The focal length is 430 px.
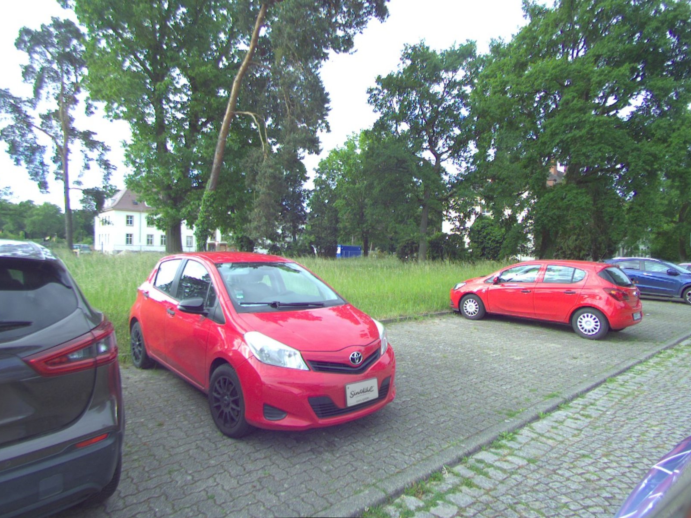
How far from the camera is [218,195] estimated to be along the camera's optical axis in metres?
27.8

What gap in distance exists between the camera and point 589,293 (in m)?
8.67

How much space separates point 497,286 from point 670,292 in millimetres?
10397

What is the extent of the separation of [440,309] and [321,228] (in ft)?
151

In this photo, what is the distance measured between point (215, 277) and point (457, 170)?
98.6ft

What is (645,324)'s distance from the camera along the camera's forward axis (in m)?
10.4

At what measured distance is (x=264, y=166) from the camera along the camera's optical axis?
23798 millimetres

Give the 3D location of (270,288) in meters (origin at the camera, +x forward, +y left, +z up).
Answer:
(5.56, 0.99, -0.37)

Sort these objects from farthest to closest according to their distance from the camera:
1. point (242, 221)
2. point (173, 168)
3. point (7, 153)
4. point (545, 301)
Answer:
point (7, 153)
point (242, 221)
point (173, 168)
point (545, 301)

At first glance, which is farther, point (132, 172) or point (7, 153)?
point (7, 153)

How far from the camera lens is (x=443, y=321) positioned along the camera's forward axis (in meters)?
9.80

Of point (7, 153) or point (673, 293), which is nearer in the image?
point (673, 293)

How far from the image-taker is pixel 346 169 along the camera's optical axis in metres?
52.7

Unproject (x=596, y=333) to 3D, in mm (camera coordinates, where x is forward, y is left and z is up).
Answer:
(8532, -4810, -1381)

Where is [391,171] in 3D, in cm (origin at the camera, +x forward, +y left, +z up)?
(3349, -355, 655)

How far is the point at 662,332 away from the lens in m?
9.36

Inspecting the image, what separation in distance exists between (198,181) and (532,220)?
28.2 metres

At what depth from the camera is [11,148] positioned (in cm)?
3607

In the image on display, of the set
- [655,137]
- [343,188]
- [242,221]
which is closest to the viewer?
[242,221]

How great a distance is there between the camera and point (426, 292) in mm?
11519

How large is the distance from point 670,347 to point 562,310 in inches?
70.5

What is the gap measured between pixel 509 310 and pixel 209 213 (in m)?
24.5

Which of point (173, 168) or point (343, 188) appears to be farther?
point (343, 188)
